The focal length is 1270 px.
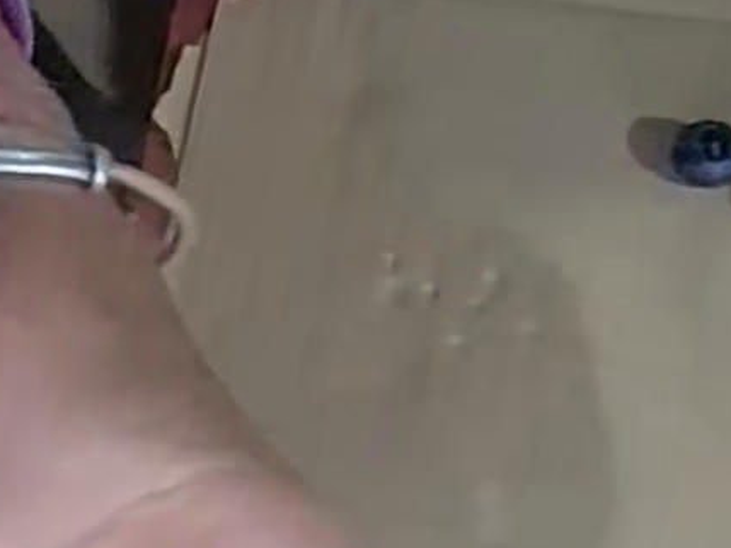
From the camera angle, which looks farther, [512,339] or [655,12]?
[655,12]

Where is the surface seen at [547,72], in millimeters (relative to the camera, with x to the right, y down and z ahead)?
(44, -49, 315)

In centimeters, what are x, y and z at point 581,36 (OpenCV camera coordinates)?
(5.3, -5.9, 31.8)

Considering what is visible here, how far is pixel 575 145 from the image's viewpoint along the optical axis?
0.310m

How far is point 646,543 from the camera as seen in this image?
27.2 centimetres

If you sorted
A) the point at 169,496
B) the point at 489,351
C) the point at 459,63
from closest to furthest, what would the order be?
the point at 169,496 → the point at 489,351 → the point at 459,63

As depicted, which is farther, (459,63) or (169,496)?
(459,63)

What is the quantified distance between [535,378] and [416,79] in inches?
3.20

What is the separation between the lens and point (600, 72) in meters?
0.316

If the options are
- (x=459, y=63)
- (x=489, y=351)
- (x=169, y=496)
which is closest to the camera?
(x=169, y=496)

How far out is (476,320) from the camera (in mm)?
290

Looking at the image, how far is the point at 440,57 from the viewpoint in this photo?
1.041 ft

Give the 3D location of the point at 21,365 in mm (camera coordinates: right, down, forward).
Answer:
(-43, 11, 156)

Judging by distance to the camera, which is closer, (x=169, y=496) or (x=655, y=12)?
(x=169, y=496)

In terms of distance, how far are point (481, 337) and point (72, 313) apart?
140mm

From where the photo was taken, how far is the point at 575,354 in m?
0.287

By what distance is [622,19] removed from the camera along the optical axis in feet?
1.053

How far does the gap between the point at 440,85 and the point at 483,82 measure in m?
0.010

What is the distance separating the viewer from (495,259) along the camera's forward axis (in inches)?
11.61

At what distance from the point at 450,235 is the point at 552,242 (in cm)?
2.3

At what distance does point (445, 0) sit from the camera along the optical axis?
0.326m

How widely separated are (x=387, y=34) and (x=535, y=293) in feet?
0.253
